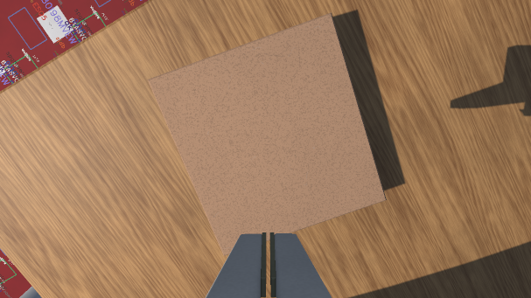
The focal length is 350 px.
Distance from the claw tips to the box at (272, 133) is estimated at 11.9 cm.
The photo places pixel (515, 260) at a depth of 27.2 cm.
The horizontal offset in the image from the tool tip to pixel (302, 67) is 2.1 cm right.
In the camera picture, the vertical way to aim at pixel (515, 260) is down.
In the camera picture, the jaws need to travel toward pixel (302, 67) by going up.
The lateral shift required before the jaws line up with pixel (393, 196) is 9.1 cm right.
